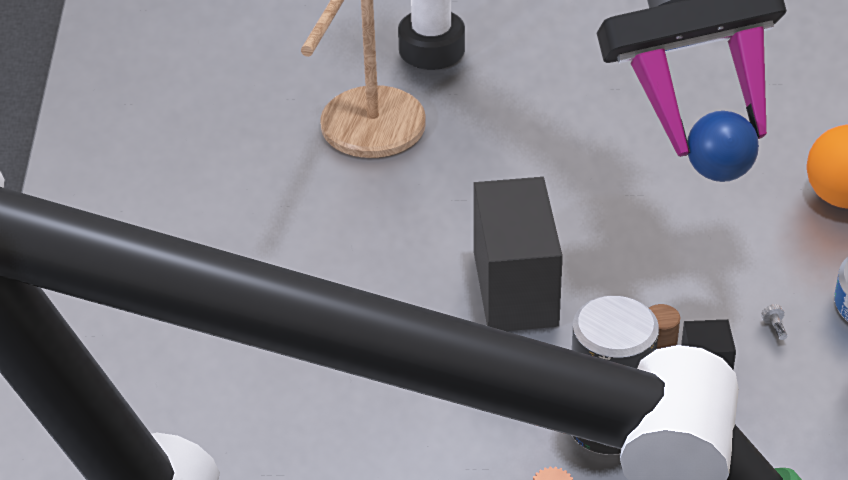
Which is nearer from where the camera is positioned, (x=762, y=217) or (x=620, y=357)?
(x=620, y=357)

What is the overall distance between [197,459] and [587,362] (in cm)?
28.1

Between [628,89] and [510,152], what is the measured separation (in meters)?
0.156

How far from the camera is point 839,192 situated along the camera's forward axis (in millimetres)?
1575

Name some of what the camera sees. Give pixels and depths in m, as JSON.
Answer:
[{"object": "box", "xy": [517, 254], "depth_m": 1.451}, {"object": "ball", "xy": [722, 146], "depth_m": 1.356}]

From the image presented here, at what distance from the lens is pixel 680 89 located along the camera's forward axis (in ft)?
5.744

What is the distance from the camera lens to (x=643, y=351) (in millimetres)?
1321

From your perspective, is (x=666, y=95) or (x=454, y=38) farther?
(x=454, y=38)

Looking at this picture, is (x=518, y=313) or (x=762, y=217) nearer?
(x=518, y=313)

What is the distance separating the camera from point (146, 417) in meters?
1.439

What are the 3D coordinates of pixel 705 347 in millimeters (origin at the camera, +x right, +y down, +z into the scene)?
(232, 89, 1433)

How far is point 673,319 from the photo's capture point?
1.429 meters

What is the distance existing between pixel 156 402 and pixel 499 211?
0.332 m

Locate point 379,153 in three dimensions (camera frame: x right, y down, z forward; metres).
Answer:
(-0.043, -0.083, 1.674)

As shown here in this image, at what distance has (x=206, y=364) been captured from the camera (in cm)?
148.2

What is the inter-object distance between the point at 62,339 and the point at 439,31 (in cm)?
78.9

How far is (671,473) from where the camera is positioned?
106.0 cm

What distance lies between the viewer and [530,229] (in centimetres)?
147.3
